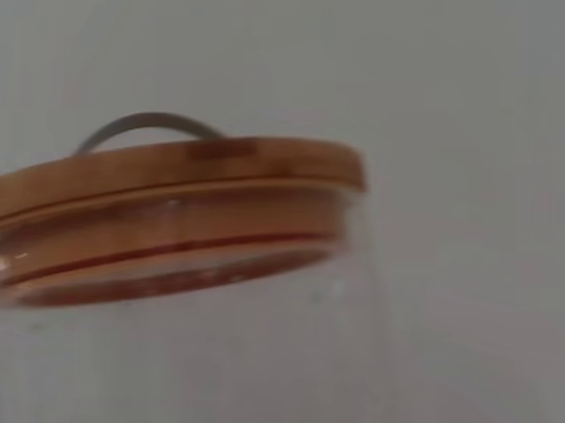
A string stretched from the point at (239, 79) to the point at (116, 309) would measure 140 mm.
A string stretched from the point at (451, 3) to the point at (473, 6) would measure 11 mm.
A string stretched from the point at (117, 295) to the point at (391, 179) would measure 173 mm.
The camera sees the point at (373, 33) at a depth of 407 mm.
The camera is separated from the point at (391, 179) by 430 mm.
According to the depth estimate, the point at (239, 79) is 404 mm from the camera.
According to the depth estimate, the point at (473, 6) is 404 mm from the camera.
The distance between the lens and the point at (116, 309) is 310 mm.
